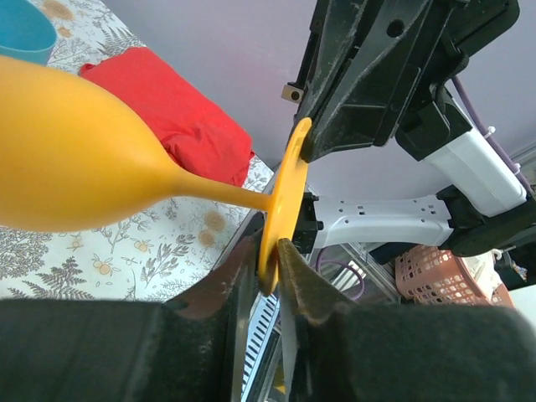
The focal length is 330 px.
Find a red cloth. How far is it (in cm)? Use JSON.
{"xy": [203, 140], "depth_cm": 57.1}
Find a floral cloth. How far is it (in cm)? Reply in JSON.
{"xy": [153, 255], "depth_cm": 43.3}
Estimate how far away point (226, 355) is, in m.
0.062
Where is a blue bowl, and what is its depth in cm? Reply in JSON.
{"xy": [28, 37], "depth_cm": 30.3}
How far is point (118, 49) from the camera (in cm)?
60.1
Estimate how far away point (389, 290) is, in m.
0.808
